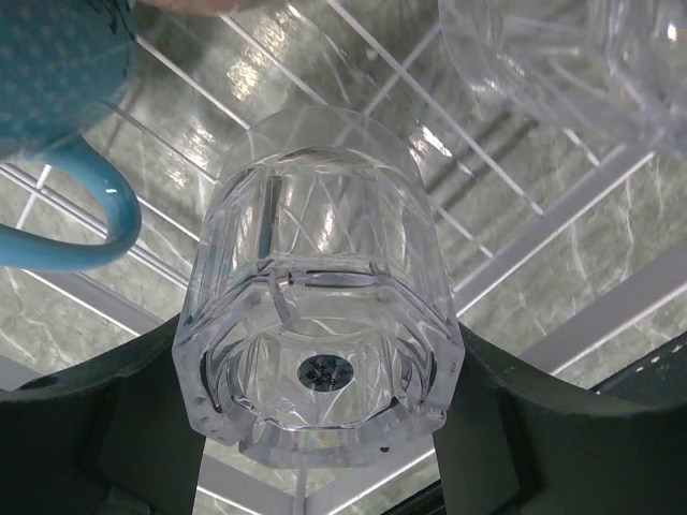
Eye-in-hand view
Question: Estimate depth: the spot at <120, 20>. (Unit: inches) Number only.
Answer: 5.2

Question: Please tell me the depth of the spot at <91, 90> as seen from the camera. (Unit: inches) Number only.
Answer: 5.1

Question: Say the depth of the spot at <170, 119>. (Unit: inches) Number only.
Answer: 7.9

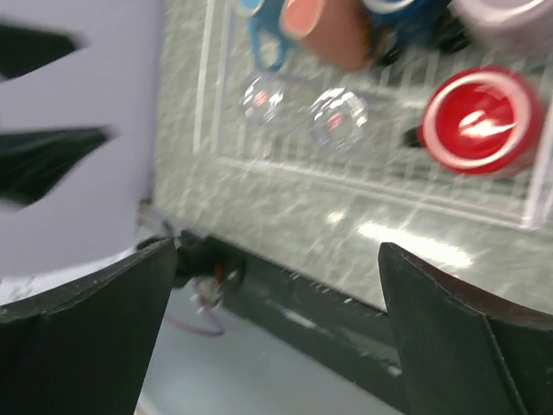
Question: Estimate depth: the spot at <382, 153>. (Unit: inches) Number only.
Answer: 17.9

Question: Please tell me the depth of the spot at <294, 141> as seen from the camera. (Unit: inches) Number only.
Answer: 21.9

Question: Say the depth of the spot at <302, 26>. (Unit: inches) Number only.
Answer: 13.8

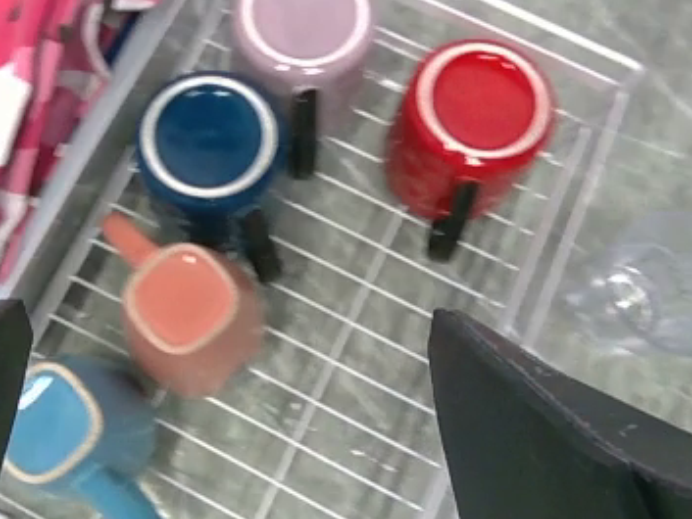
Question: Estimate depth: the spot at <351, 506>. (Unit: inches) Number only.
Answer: 19.4

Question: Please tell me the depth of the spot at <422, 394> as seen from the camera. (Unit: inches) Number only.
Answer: 20.3

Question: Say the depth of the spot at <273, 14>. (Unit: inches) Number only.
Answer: 16.8

